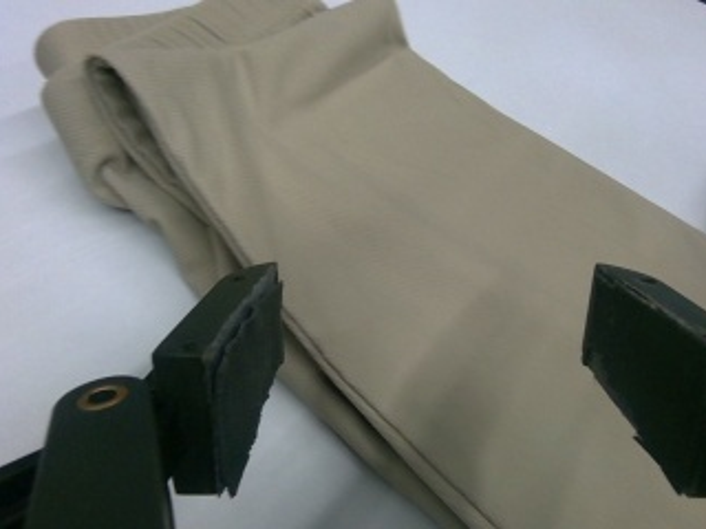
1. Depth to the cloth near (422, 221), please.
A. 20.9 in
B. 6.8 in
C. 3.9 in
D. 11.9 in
B. 6.8 in
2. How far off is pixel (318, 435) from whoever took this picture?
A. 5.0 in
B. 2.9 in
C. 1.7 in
A. 5.0 in
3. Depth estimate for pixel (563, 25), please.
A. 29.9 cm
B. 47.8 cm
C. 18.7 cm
A. 29.9 cm
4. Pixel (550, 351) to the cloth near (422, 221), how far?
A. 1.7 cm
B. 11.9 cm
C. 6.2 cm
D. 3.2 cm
C. 6.2 cm
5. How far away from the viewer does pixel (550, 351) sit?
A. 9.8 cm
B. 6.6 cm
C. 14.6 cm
C. 14.6 cm
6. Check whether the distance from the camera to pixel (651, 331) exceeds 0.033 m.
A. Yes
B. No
A. Yes
